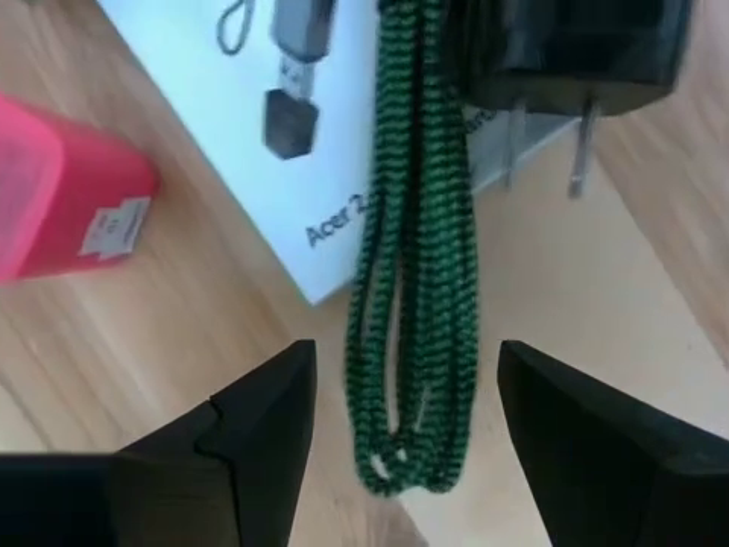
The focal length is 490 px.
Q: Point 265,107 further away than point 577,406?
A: Yes.
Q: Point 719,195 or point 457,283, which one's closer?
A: It's point 457,283.
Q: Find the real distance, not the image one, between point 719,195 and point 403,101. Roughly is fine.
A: Approximately 8 centimeters.
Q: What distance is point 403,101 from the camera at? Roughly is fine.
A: I'd say 10 centimeters.
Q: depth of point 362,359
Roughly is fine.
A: 10 centimeters.
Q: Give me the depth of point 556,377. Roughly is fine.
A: Looks like 8 centimeters.
